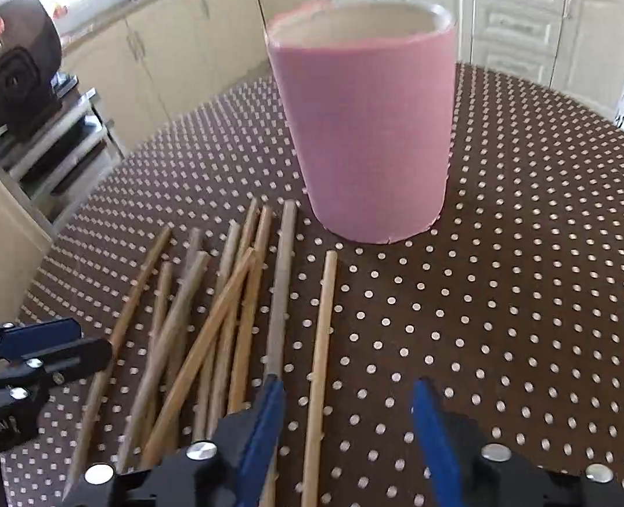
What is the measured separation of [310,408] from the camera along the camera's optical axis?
0.444 ft

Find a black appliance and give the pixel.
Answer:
[0, 68]

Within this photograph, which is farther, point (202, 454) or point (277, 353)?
point (277, 353)

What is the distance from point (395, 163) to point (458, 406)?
4.19 inches

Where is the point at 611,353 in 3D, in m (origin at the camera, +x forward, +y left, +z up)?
(0.123, -0.143, -0.044)

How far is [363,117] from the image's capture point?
0.131 metres

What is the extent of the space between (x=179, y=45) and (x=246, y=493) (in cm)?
187.8

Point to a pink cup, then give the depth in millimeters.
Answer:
(366, 132), 137 millimeters

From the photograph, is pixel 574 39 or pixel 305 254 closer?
pixel 305 254

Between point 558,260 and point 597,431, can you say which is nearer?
point 597,431

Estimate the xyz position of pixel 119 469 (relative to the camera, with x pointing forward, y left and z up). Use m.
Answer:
(0.124, 0.090, -0.093)

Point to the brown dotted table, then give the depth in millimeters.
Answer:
[552,294], 150 millimeters

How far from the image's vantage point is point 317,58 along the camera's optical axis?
116mm

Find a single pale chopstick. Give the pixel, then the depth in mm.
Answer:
(320, 381), 142 mm

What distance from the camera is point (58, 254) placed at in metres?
0.253

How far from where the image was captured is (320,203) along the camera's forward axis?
0.191m

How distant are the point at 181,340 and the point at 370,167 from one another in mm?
121

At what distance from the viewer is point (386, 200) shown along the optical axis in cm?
16.6

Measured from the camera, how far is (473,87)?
0.277m

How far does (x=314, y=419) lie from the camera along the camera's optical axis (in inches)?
5.21

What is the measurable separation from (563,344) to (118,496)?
0.588 feet
